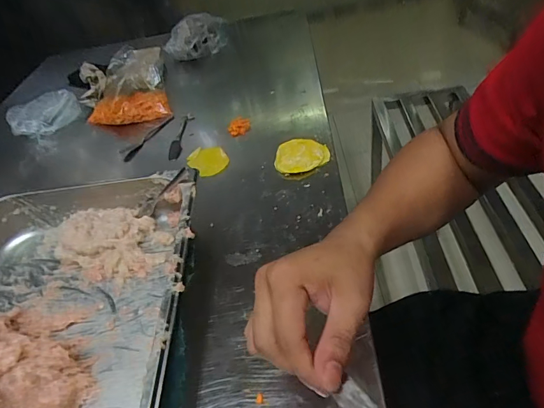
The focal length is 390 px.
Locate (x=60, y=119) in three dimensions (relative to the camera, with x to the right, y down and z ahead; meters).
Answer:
(-0.429, -0.171, 0.785)

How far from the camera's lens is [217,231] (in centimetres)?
52.6

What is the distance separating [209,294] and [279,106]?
1.433m

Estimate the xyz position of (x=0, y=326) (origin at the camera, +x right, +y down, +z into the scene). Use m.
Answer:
(-0.278, 0.126, 0.398)

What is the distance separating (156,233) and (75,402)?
214mm

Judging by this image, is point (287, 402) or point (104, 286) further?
point (104, 286)

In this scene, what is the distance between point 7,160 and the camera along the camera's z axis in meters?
0.843

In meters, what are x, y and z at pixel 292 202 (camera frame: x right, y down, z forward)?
(0.029, -0.002, 0.547)

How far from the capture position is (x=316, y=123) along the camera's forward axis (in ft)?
7.897

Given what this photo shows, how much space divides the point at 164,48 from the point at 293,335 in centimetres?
88.6

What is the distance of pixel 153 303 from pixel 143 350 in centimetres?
5.7

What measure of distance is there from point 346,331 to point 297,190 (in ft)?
1.085

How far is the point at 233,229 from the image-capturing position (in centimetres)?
52.7

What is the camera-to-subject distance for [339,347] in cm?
23.9

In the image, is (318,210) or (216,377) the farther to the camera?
(318,210)

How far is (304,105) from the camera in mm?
2213

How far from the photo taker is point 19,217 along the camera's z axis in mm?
554

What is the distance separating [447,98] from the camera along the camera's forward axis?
1.124 metres

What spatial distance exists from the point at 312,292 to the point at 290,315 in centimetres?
2.2

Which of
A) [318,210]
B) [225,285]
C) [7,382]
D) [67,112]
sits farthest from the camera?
[67,112]

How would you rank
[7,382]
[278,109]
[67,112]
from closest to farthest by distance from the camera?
[7,382] < [67,112] < [278,109]

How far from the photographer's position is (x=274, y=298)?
0.264 meters

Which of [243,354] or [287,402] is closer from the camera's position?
[287,402]
